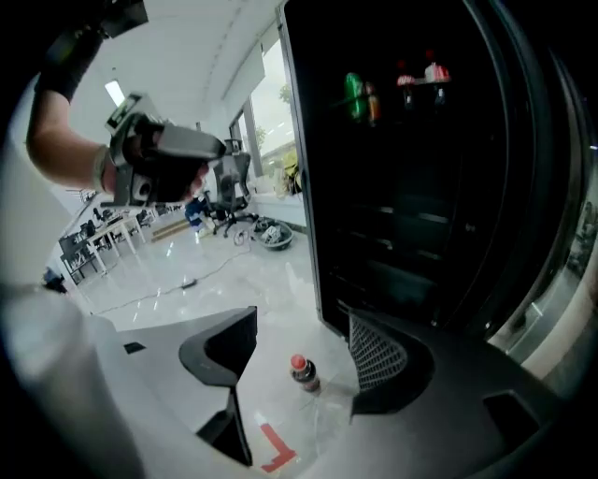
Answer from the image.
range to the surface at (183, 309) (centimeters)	68.8
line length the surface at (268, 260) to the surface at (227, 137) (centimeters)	293.2
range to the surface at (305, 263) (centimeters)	101.8
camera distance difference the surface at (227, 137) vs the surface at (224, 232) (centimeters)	67.0
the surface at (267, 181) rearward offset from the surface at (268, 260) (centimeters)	79.3
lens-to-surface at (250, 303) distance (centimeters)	73.1
